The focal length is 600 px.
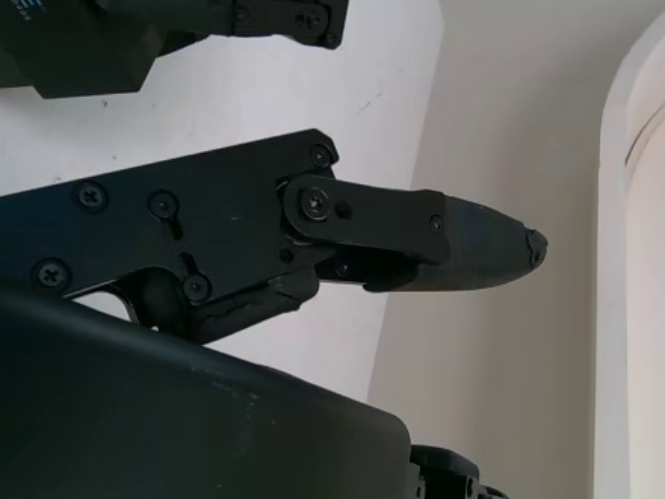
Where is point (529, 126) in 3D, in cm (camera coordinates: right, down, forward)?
(36.8, -22.9, 109.6)

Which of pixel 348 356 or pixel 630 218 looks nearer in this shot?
pixel 348 356

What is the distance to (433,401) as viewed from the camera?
92.1cm

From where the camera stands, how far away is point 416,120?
806mm

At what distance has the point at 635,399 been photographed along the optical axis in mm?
794

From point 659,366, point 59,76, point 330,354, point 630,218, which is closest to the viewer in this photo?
point 59,76

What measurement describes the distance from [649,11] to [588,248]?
0.488 metres

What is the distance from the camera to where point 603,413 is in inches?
25.80

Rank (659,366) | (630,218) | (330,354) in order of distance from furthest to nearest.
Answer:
1. (630,218)
2. (659,366)
3. (330,354)

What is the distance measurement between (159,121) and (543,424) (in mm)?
729

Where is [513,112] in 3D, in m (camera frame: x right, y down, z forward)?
(0.343, -0.259, 1.120)

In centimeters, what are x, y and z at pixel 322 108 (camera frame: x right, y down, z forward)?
(-0.8, -12.4, 52.9)

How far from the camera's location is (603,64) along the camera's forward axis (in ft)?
3.537

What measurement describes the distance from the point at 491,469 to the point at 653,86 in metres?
0.655

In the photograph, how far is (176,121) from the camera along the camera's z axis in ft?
1.128

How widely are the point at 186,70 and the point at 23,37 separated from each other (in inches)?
5.98

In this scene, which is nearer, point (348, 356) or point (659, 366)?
point (348, 356)

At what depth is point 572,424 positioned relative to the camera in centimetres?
82.9

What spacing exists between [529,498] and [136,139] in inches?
29.02

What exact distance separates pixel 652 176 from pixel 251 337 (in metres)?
0.803

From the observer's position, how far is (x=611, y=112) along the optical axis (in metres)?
0.832

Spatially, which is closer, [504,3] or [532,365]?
[532,365]

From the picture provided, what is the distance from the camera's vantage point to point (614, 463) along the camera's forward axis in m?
0.627
